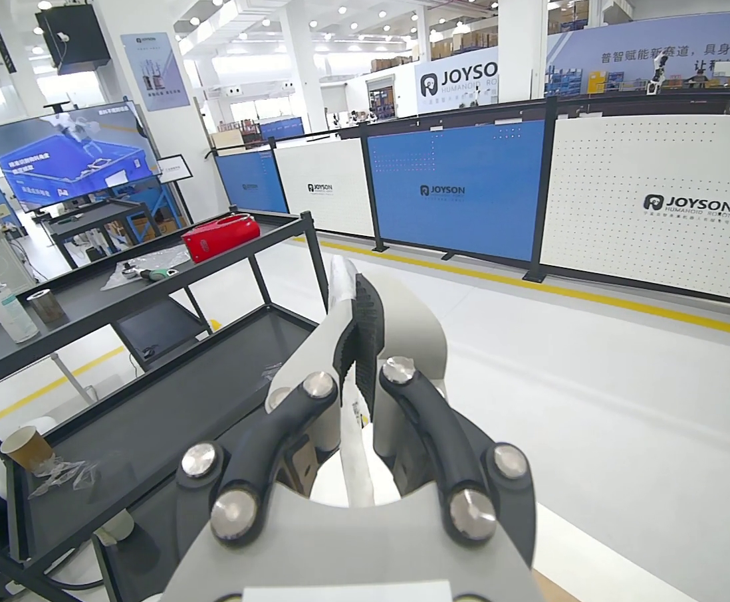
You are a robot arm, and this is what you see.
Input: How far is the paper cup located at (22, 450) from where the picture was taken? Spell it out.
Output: Sixty-four centimetres
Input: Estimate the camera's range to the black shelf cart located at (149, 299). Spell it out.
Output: Fifty-three centimetres
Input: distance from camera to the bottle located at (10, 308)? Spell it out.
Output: Forty-four centimetres
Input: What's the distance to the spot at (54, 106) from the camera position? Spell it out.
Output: Two hundred fifty-two centimetres
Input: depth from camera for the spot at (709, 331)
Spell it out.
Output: One hundred fifty-nine centimetres
